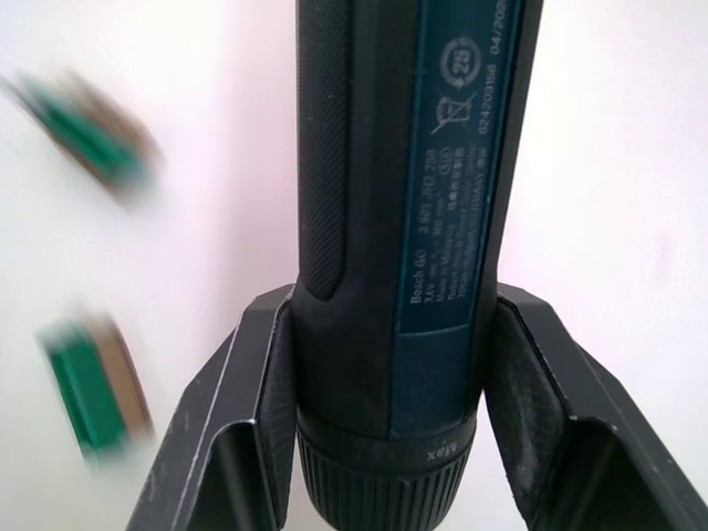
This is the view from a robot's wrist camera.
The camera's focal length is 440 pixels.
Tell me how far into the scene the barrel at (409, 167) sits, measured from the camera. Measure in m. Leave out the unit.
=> 0.059
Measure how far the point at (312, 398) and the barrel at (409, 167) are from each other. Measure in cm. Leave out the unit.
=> 4.5
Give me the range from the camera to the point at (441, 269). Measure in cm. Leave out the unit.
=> 6.5
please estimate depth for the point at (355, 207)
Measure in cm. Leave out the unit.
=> 6.2
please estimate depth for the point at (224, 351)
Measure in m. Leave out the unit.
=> 0.069
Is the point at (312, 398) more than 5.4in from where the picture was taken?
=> no
